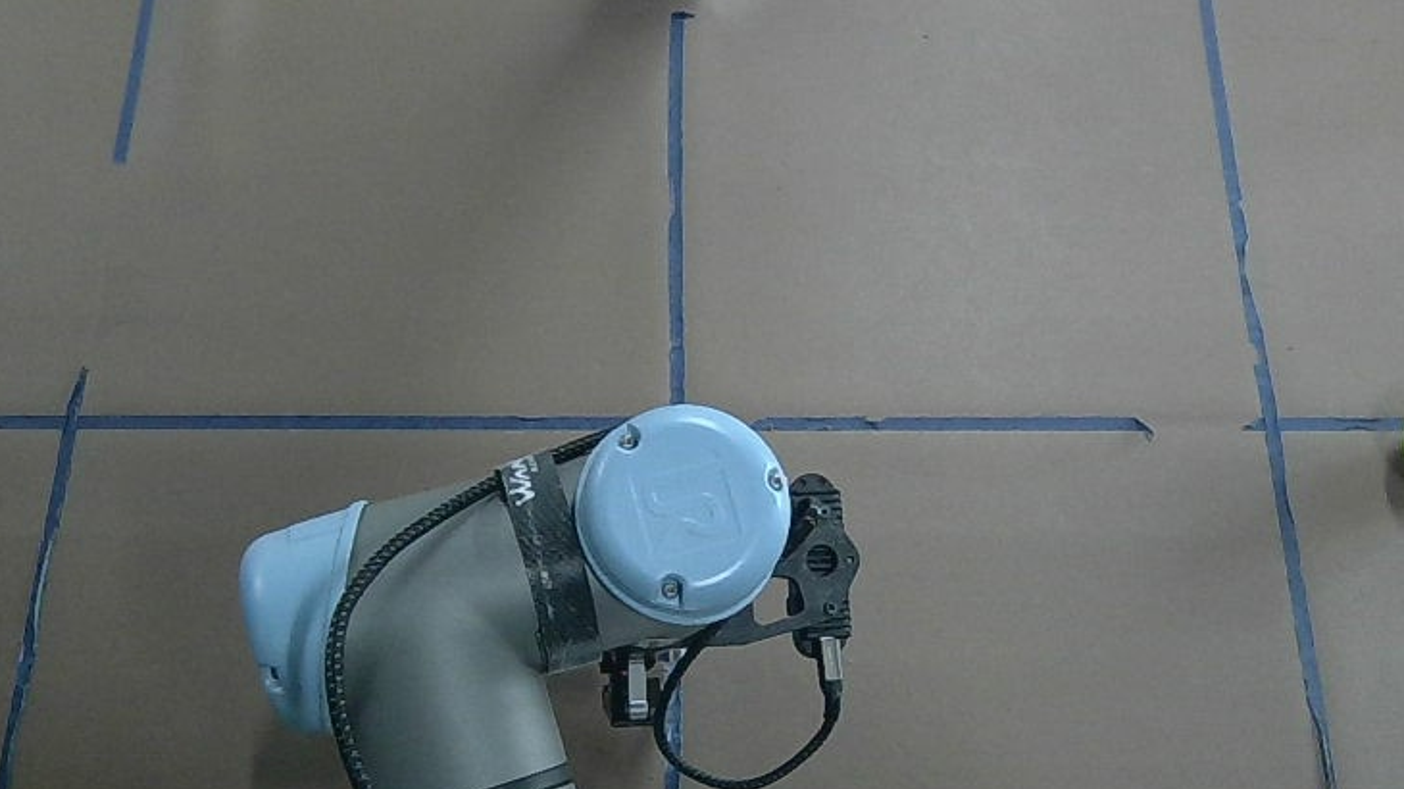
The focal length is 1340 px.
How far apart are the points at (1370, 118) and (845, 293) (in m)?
0.42
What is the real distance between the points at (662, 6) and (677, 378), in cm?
31.9
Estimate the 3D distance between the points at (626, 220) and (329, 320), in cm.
21.7
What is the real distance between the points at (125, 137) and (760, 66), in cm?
46.6
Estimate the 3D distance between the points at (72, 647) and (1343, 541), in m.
0.81
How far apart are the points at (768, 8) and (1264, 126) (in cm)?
37.7
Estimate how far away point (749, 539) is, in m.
0.44
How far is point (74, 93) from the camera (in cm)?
98.7
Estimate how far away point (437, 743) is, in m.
0.45
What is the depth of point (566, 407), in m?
0.90
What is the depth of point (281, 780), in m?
0.81
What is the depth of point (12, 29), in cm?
101.2
